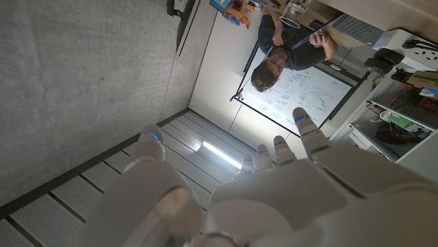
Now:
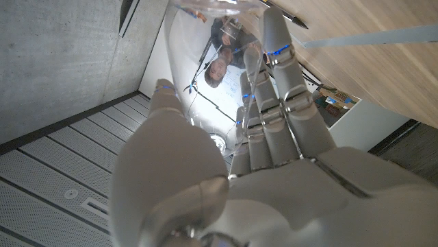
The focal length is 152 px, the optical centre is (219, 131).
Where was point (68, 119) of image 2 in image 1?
[137, 135]
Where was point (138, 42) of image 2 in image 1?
[188, 64]
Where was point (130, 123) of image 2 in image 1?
[183, 138]
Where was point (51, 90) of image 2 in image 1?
[125, 112]
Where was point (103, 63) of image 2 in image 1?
[162, 85]
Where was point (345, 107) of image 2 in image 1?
out of view
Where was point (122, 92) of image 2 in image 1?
[176, 110]
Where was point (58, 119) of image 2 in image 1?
[129, 135]
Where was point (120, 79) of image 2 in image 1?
[174, 98]
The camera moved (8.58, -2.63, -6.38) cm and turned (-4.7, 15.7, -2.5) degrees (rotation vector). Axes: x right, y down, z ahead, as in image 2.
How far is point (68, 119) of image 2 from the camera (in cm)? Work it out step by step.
Same point in image 1: (137, 135)
Lens distortion: small
Corrected for the turn = (137, 135) rotated by (4.7, -15.7, 2.5) degrees = (72, 116)
Shift in x = 72 - 68 = 4 px, too small to triangulate
Depth ≈ 156.7 cm
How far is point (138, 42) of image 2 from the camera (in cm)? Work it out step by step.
Same point in image 1: (188, 64)
Lens distortion: small, but non-square pixels can throw off triangulation
Depth ≈ 196.8 cm
